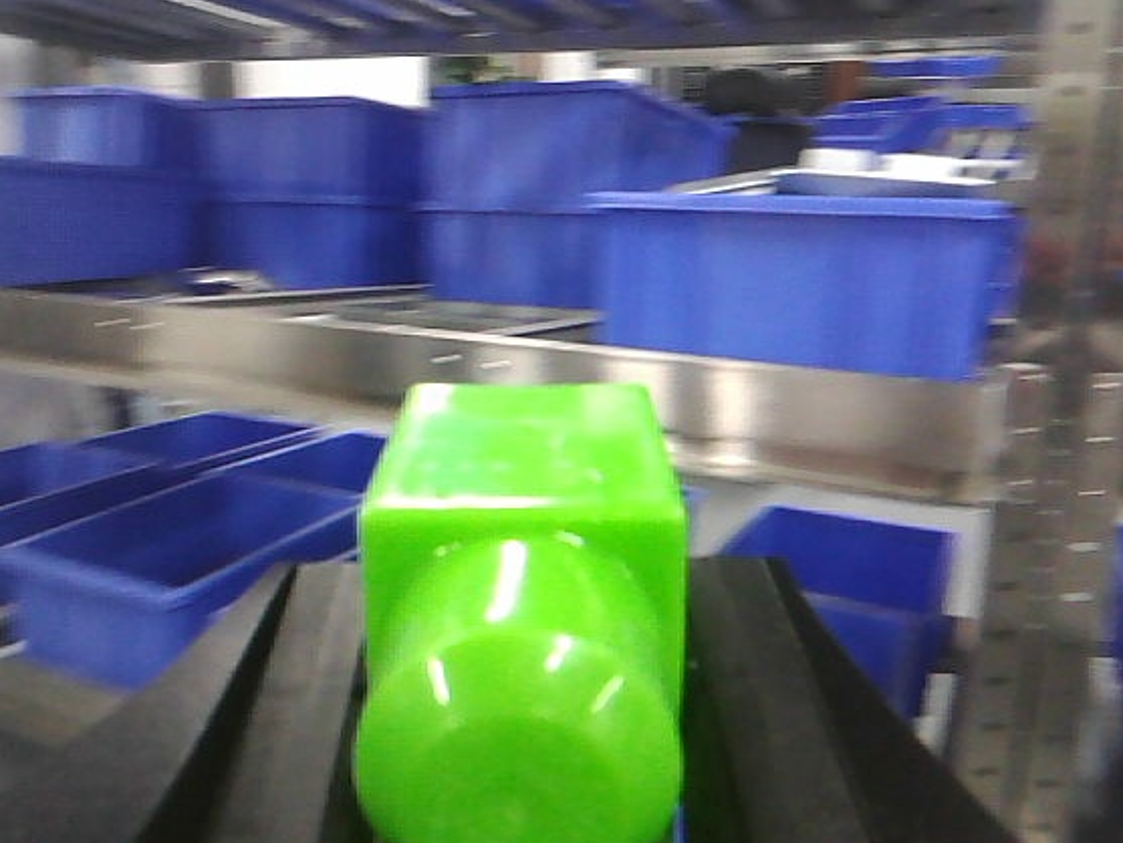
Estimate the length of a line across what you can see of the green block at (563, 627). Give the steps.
True size ≈ 2.9 cm
Opposite edges: (366, 624), (685, 630)
Size in the image = √((685 − 366)² + (630 − 624)²) = 319 px
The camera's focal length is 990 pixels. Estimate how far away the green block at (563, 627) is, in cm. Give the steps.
Distance from the camera = focal length × true size / size in the image = 990 × 2.9 / 319 = 9.0 cm
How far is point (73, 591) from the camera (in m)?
1.42
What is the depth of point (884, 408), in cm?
88.0
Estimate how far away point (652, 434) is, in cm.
10.8
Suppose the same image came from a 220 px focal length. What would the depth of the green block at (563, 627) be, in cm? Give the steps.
Distance from the camera = focal length × true size / size in the image = 220 × 2.9 / 319 = 2.0 cm
